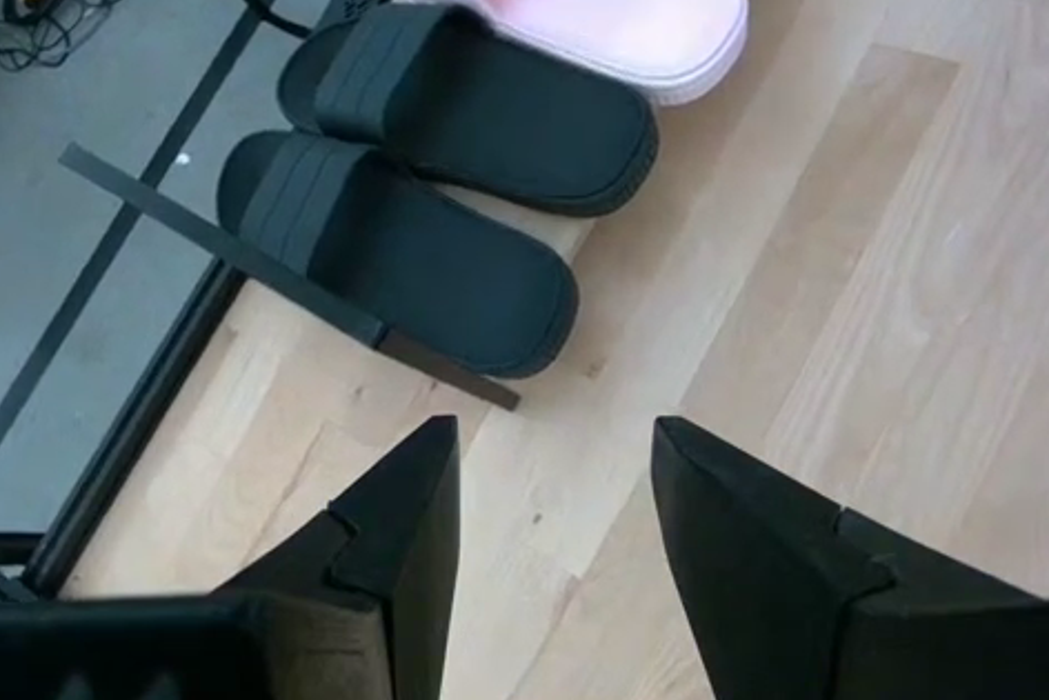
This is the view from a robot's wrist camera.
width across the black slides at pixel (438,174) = 3.4 inches.
